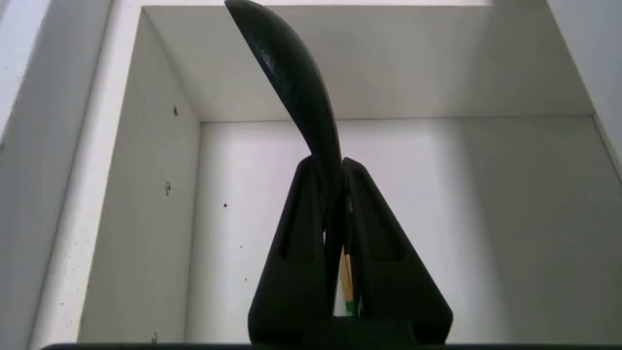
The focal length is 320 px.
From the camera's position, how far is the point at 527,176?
275mm

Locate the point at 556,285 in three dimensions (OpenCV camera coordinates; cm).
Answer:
(19.6, 8.6, 24.6)

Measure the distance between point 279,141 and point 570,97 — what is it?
0.260 meters

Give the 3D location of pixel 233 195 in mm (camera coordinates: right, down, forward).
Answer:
(-68, 18, 285)

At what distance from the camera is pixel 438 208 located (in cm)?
26.9

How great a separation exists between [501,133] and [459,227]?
0.100m

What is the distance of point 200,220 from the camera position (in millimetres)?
279

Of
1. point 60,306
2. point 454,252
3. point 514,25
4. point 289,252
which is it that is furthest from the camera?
point 454,252

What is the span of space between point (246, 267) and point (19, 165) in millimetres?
175

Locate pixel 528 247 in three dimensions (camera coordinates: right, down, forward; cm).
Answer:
(18.0, 5.8, 25.6)

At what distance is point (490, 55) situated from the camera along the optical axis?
0.731 feet

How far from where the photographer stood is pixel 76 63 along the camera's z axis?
15.0 cm

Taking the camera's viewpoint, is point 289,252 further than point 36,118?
No

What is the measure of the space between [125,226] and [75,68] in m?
0.081

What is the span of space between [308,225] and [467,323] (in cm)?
21.5

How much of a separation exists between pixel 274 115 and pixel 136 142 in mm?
137

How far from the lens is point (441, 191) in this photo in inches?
10.78

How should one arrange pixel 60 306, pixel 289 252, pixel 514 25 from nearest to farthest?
pixel 289 252 < pixel 60 306 < pixel 514 25

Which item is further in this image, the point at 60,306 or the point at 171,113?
the point at 171,113

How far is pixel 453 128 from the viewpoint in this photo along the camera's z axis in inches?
11.51

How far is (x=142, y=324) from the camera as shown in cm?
18.0

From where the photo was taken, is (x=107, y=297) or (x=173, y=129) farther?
(x=173, y=129)

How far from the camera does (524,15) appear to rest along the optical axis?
19.1 centimetres
